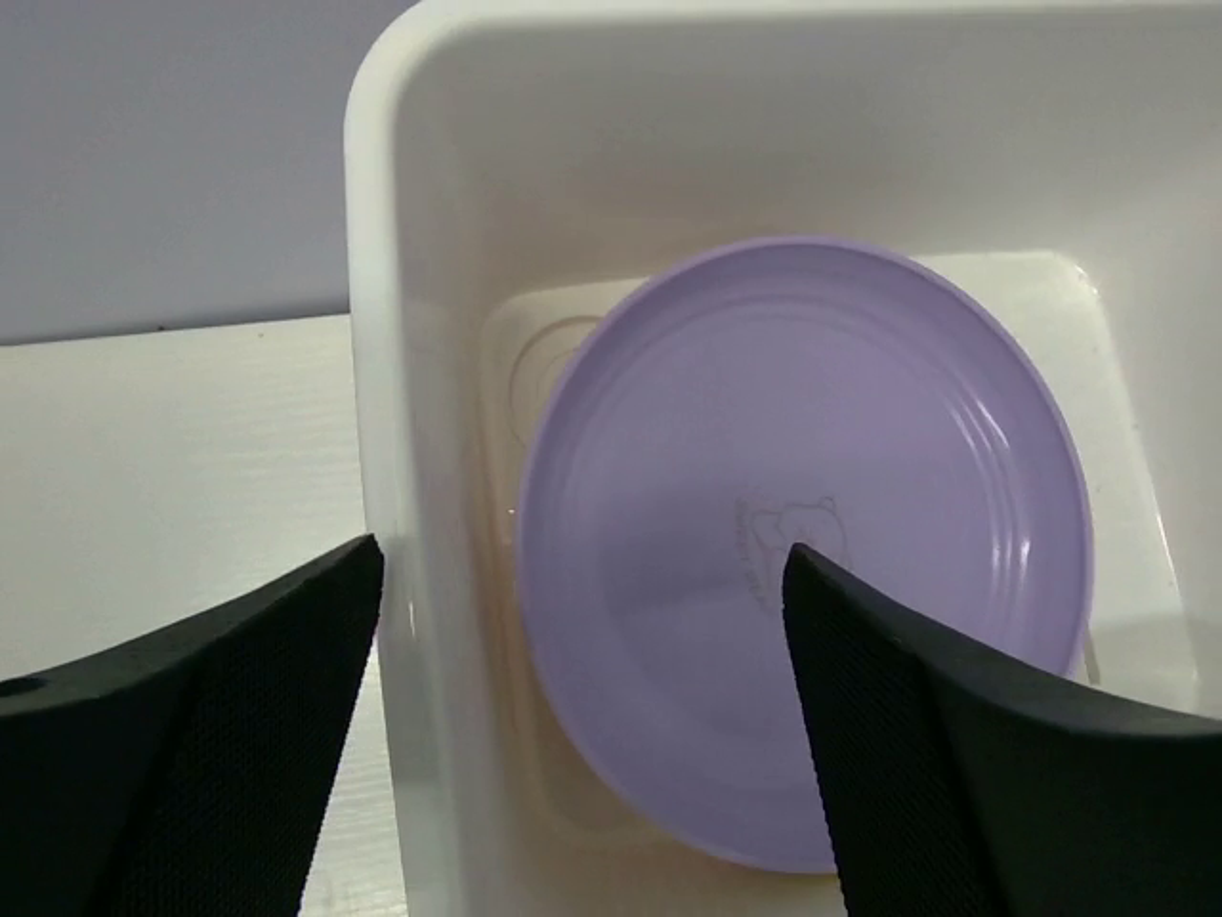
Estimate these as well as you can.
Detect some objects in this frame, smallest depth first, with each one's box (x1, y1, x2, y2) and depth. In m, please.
- white plastic bin: [346, 0, 1222, 917], 0.239 m
- purple plate: [517, 239, 1090, 873], 0.252 m

